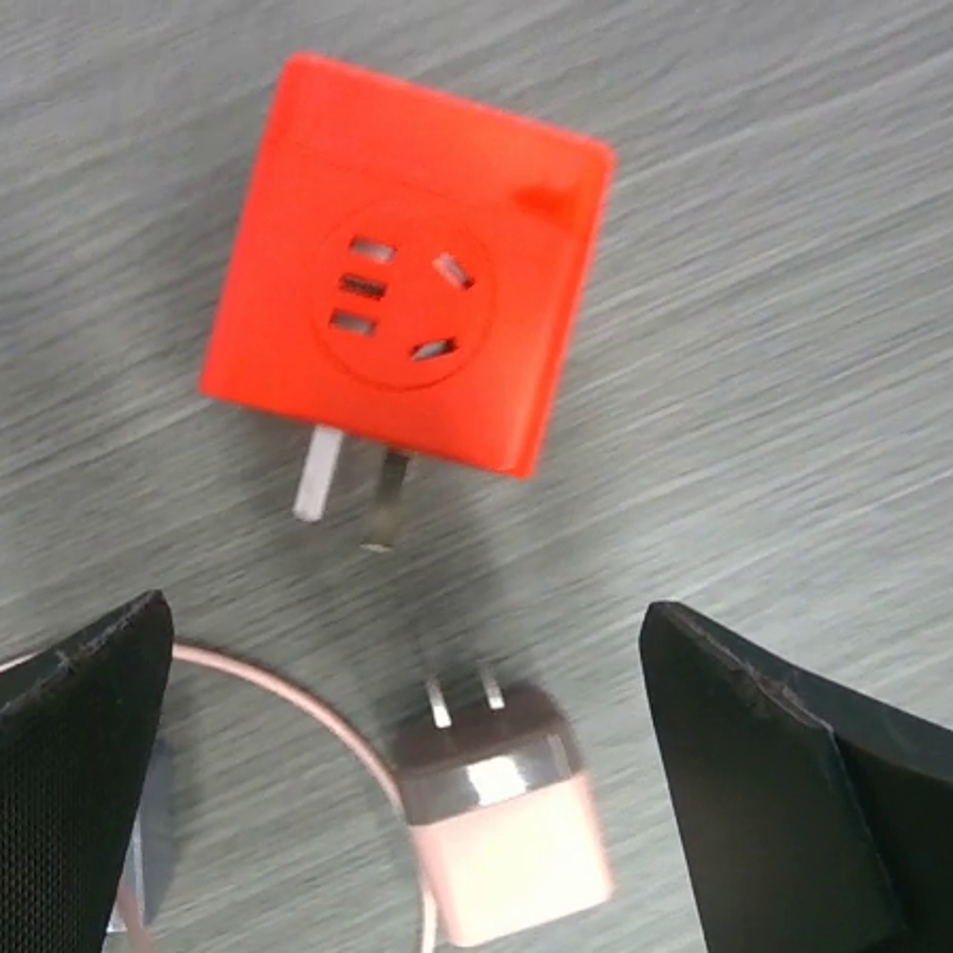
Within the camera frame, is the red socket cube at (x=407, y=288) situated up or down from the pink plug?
up

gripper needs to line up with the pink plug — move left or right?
right

